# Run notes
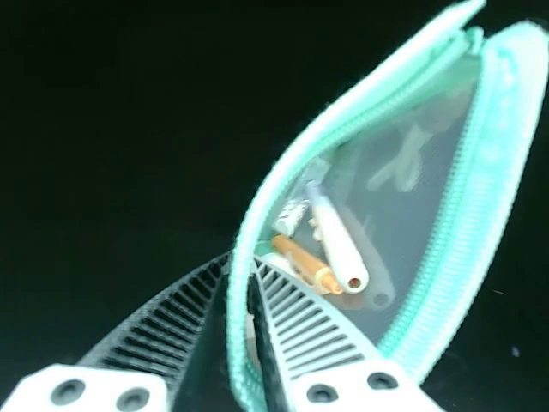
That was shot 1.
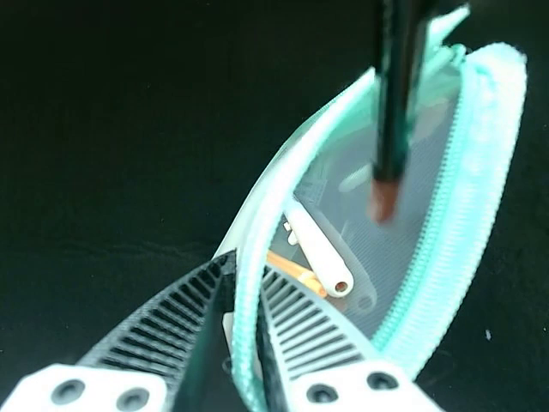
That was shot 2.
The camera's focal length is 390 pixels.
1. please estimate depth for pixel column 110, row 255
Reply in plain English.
I'd say 289 millimetres.
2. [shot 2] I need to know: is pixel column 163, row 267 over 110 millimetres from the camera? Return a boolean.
true
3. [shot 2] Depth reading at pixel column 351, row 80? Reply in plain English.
Maybe 262 millimetres.
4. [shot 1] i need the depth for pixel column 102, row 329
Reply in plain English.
293 millimetres, roughly.
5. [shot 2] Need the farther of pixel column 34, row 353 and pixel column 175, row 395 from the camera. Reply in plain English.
Pixel column 34, row 353 is the more distant one.
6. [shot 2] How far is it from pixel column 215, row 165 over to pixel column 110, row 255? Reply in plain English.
That's roughly 104 millimetres.
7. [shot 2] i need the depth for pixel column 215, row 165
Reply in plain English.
Looks like 277 millimetres.
